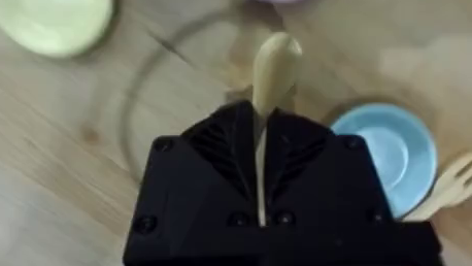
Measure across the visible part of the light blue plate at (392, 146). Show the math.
Physical size ≈ 7.5 cm
Edge pixels: (364, 106), (426, 194)
Size in the image = √((426 − 364)² + (194 − 106)²) = 108 px
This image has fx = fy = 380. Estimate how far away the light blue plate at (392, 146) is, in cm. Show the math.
Distance from the camera = focal length × physical size ÷ size in the image = 380 × 7.5 ÷ 108 = 26.4 cm
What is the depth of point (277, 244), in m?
0.10
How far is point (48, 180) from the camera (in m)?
0.27
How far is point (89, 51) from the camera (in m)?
0.25
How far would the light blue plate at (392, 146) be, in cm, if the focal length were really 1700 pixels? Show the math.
Distance from the camera = focal length × physical size ÷ size in the image = 1700 × 7.5 ÷ 108 = 118.1 cm
